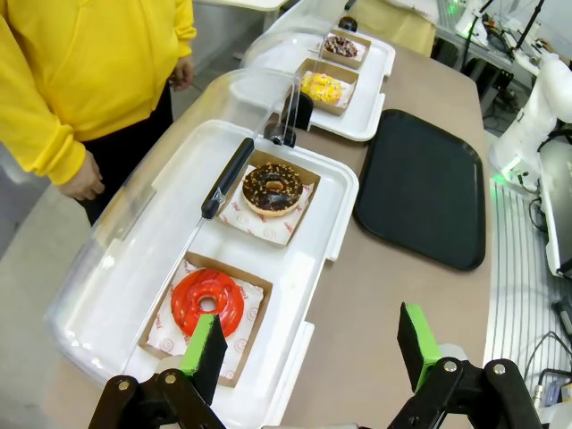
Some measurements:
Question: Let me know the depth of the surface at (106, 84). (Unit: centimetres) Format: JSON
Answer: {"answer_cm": 46.6}

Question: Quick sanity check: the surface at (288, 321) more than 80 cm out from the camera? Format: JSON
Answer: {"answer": false}

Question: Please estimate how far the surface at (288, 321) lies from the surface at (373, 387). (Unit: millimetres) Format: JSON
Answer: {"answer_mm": 151}

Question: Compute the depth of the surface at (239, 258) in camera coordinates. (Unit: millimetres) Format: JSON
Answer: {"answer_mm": 457}

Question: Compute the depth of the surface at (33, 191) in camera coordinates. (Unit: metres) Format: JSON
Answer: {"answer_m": 1.335}

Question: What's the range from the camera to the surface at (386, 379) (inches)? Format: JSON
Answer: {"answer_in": 15.6}

